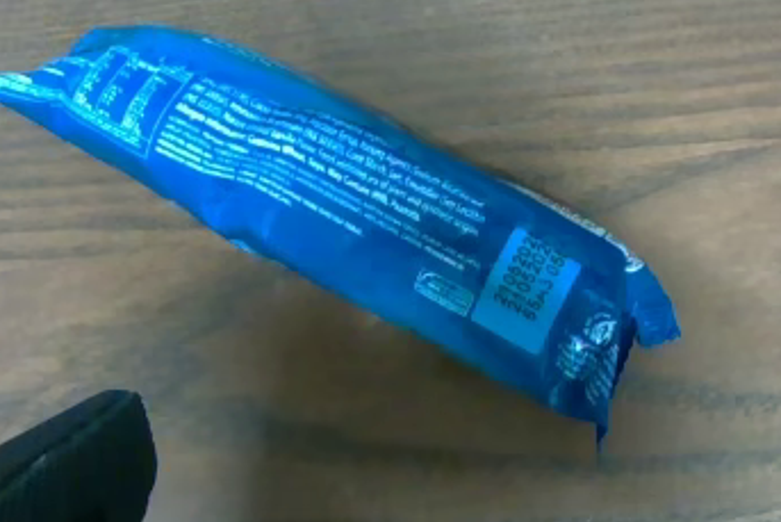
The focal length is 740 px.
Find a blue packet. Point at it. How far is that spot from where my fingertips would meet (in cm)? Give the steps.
Where the fingertips would meet: pixel (479, 435), depth ≈ 9.5 cm
Blue packet: pixel (294, 172), depth ≈ 17.6 cm
Ahead = object depth − fingertip depth = 17.6 − 9.5 = 8.1 cm
Right of the fingertips ≈ -4.5 cm
Down from the fingertips ≈ -3.4 cm
Total distance = √(ahead² + right² + down²) = √(8.1² + (-4.5)² + (-3.4)²) = 9.9 cm
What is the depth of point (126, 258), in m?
0.21
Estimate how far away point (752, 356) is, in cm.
19.6
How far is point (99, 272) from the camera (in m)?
0.20
